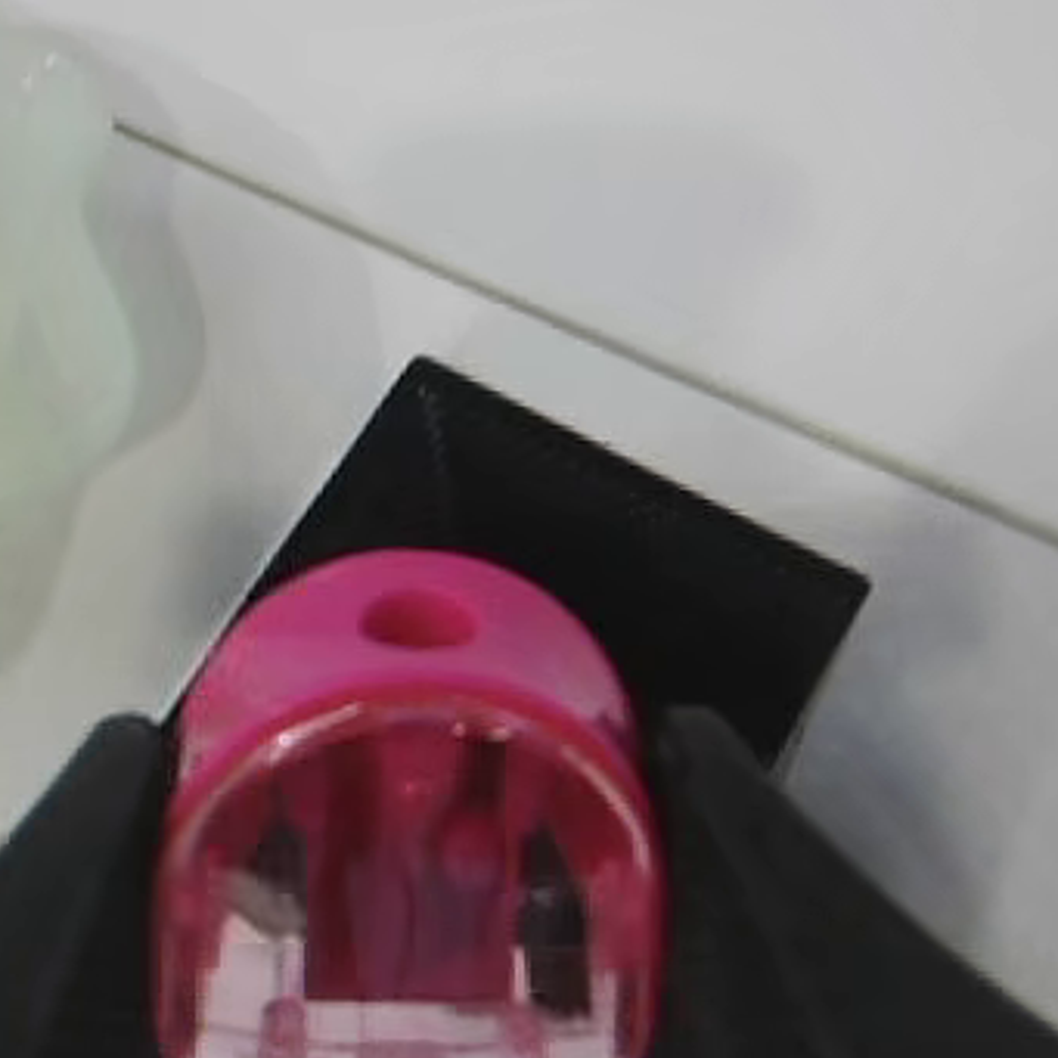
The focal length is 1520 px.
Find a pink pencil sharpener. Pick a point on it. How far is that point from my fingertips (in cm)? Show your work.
Where the fingertips would meet: pixel (398, 756), depth ~ 12.1 cm
Pink pencil sharpener: pixel (411, 907), depth ~ 10.7 cm
Forward = object depth - fingertip depth = 10.7 - 12.1 = -1.4 cm
Right of the fingertips ~ 0.1 cm
Down from the fingertips ~ 0.7 cm
Straight-line distance = sqrt(forward**2 + right**2 + down**2) = sqrt((-1.4)**2 + 0.1**2 + 0.7**2) = 1.6 cm
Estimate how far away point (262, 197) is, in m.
0.375
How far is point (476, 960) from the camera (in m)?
0.108
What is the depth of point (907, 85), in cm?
36.7
